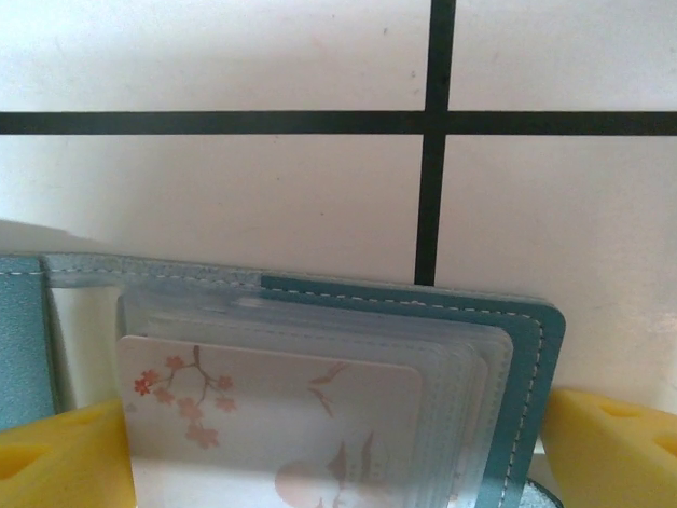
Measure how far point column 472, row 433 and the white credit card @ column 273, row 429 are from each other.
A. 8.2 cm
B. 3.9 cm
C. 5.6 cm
B.
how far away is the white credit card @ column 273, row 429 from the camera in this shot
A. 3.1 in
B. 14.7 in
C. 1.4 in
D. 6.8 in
A.
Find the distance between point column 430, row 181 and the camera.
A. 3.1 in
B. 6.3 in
A.
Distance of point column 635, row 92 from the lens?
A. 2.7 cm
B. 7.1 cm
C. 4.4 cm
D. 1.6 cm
B.
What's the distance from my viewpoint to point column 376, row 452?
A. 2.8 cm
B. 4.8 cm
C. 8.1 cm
C.
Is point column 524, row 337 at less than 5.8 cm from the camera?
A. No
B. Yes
A.
